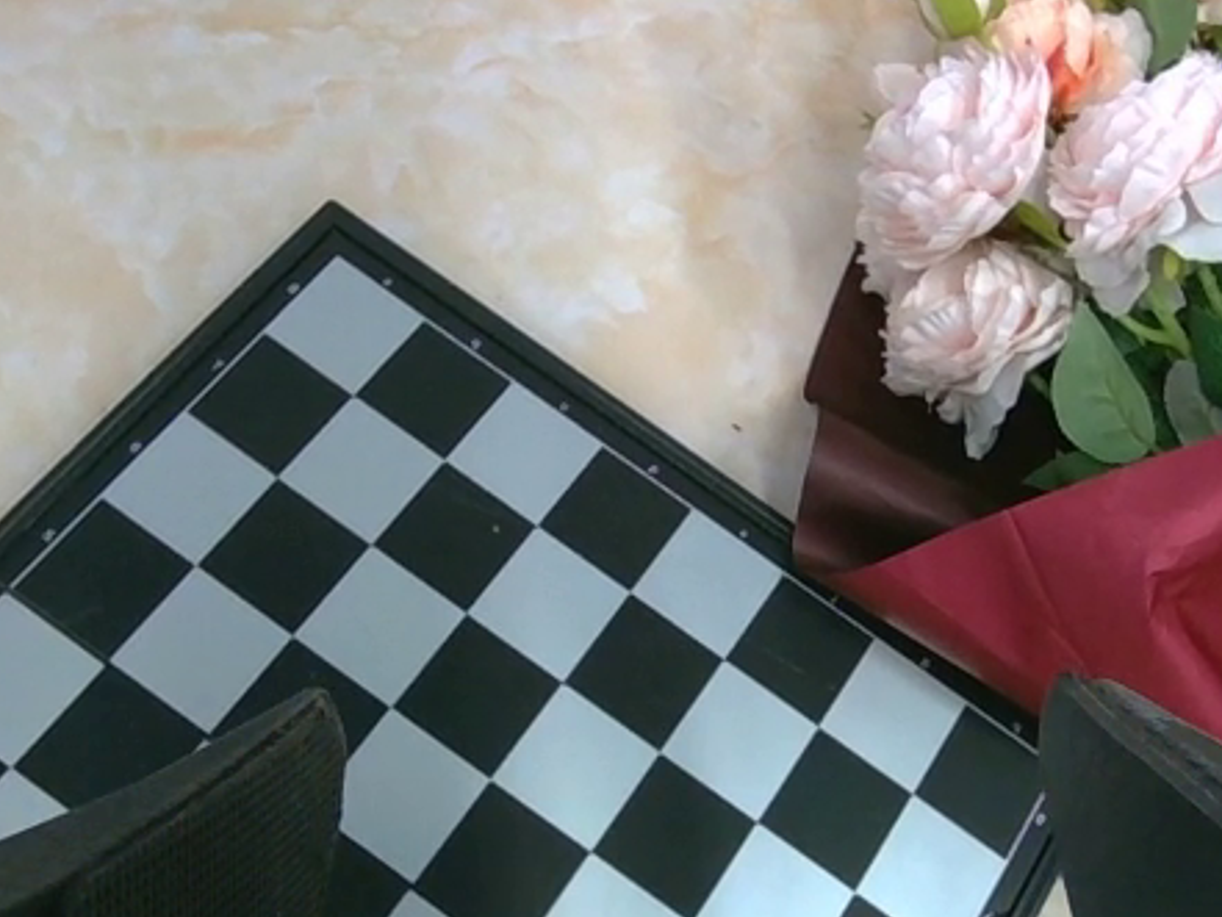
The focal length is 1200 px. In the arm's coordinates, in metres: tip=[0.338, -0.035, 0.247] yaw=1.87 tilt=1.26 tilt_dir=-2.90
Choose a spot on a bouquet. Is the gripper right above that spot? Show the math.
Bouquet: at (1123, 494)
Going straight down, the gripper lands at: (582, 897)
Gap right in the picture: about 0.135 m
Gap up in the picture: about 0.099 m
Picture right, in the arm's axes = (cos(yaw), sin(yaw)) = (cos(1.87), sin(1.87)) = (-0.295, 0.956)
Picture up, in the arm's axes = (-sin(yaw), cos(yaw)) = (-0.956, -0.295)
Move = gap right * picture right + gap up * picture up = 0.135 * (-0.295, 0.956) + 0.099 * (-0.956, -0.295) = (-0.134, 0.100) m
Goal = tip + move = (0.338, -0.035) + (-0.134, 0.100) = (0.204, 0.065) m
Length of the move = sqrt((-0.134)^2 + 0.100^2) = 0.167 m
Lined up (within 0.02 m)? 0.167 >= 0.02, so no
